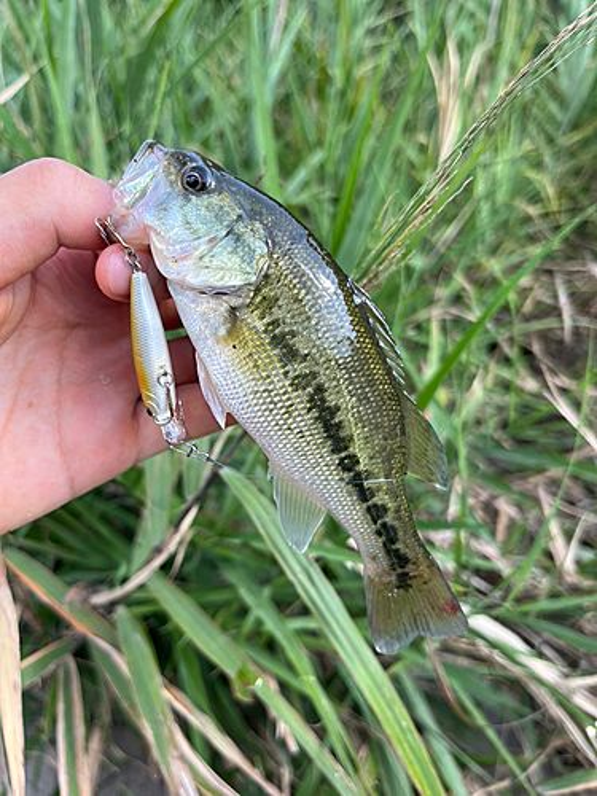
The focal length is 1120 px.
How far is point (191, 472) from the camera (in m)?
0.346
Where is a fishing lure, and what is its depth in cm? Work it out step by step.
Pixel: (150, 351)
Edges: (109, 217), (182, 452)
Span in the image = √((182 − 109)² + (452 − 217)²) = 246 px
True span ≈ 6.2 cm
Distance from the camera = focal length × true span / span in the image = 1120 × 6.2 / 246 = 28.2 cm
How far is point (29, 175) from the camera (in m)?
0.284
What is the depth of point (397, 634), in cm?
31.2
